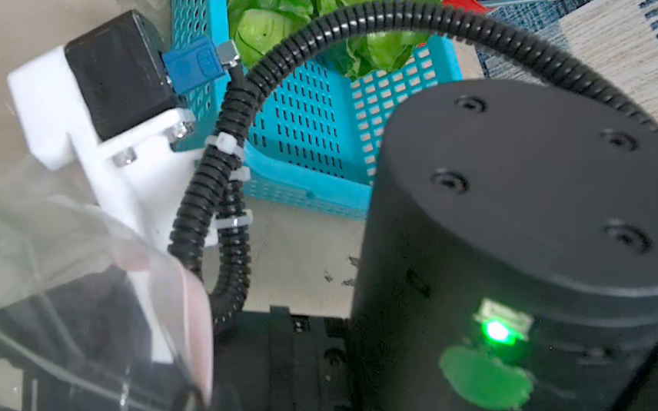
How far off is point (x=319, y=120) from point (x=635, y=323)?
A) 39.1 cm
B) 20.7 cm
A) 39.1 cm

Give me the direct distance from point (x=592, y=359) to point (x=110, y=125).
A) 54.1 cm
B) 25.4 cm
C) 12.0 cm
C) 12.0 cm

Tell me the distance between point (x=119, y=200) and point (x=530, y=367).
A) 30.8 cm
B) 52.9 cm
C) 17.9 cm
D) 10.4 cm
D) 10.4 cm

is point (x=530, y=367) closer than 7 cm to the camera
A) Yes
B) No
B) No

What depth would a depth sensor at the camera report for point (x=635, y=323)?
A) 2.7 cm
B) 10.0 cm
C) 5.2 cm
B) 10.0 cm

Point (x=319, y=120) vs point (x=119, y=200), which is nearer the lens?
A) point (x=119, y=200)
B) point (x=319, y=120)
A) point (x=119, y=200)

